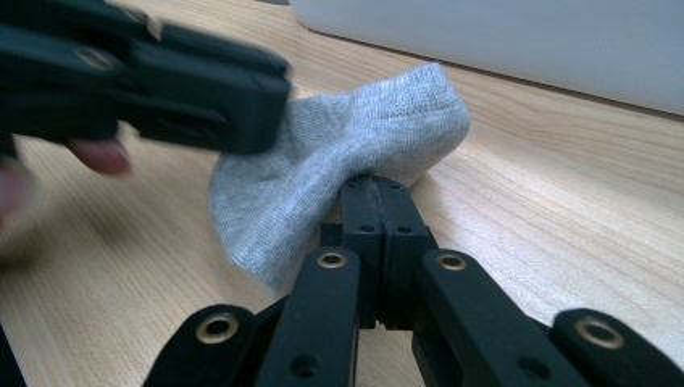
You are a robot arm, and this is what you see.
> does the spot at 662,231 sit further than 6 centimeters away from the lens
yep
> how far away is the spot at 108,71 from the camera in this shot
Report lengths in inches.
approx. 3.2 inches
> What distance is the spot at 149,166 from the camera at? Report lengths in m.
approx. 0.174 meters
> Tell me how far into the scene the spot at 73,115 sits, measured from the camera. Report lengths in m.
approx. 0.080 meters
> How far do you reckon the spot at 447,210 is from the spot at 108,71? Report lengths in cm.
approx. 10.9 centimeters
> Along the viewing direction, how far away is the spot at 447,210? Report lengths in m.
approx. 0.128 meters
